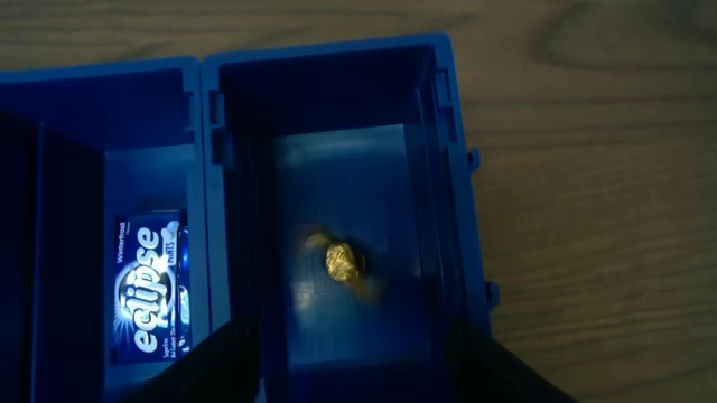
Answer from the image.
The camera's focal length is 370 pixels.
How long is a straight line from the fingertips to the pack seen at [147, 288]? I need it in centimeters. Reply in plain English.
The pack seen at [147, 288] sits 13.5 centimeters from the gripper's fingertips.
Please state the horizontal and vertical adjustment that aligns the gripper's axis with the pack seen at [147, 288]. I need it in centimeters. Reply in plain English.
The alignment correction needed for the pack seen at [147, 288] in the gripper's own frame is 10.7 centimeters left and 5.0 centimeters down.
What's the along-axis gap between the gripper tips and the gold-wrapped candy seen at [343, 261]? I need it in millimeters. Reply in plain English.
Only counting the approach direction, the gold-wrapped candy seen at [343, 261] is forward of the fingertip plane by 81 millimeters.
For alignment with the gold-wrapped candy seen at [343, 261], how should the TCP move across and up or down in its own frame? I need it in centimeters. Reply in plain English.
The in-plane displacement from the gripper axis to the gold-wrapped candy seen at [343, 261] amounts to 0.9 centimeters left and 4.2 centimeters down.
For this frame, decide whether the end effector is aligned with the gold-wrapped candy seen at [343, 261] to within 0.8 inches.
no
